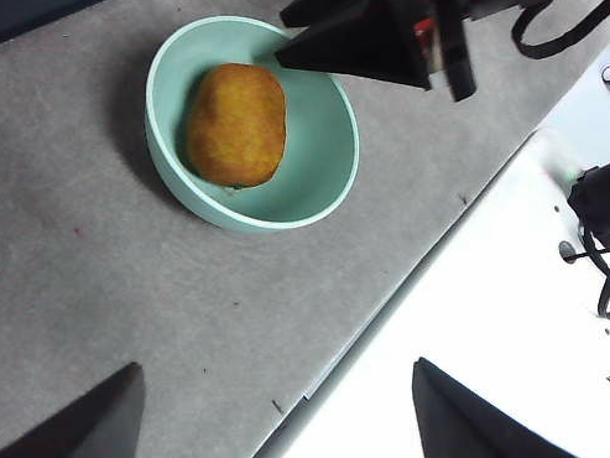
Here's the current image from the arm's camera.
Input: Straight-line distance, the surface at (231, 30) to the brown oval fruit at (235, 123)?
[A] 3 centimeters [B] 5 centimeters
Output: [B] 5 centimeters
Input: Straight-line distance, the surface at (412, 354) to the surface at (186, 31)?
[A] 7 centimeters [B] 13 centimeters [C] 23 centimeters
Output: [C] 23 centimeters
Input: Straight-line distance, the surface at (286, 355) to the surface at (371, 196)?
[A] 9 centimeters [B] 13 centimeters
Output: [B] 13 centimeters
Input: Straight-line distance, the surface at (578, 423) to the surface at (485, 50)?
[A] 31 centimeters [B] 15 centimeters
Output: [A] 31 centimeters
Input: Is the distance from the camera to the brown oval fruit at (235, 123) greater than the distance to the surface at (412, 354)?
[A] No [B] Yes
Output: [A] No
